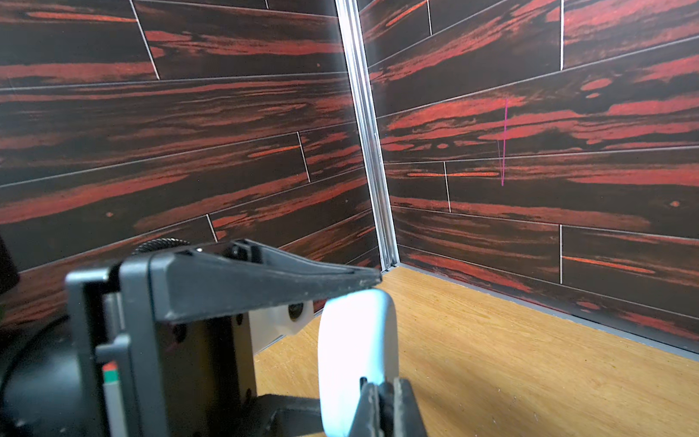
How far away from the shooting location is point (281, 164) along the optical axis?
0.67 meters

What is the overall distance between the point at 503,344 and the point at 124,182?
0.68m

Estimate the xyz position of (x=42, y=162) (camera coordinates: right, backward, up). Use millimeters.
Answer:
(-438, -466, 73)

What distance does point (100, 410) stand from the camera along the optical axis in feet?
0.32

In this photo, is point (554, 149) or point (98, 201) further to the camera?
point (98, 201)

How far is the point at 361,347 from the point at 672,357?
0.52m

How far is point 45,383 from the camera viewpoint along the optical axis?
106 mm

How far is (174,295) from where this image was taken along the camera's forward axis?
9.5 centimetres

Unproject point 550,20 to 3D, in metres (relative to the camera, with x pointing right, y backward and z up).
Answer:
(0.283, -0.391, 0.259)

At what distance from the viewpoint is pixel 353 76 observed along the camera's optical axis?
728 mm

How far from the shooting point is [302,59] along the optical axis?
0.66 m

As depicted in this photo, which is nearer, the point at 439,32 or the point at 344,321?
the point at 344,321

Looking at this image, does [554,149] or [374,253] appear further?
[374,253]

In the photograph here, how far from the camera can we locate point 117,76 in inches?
19.70

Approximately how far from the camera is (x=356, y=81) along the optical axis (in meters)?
0.73

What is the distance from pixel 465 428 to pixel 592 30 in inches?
19.85

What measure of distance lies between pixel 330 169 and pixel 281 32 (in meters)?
0.28

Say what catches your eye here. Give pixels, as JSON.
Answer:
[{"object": "black cable", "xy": [386, 423]}]
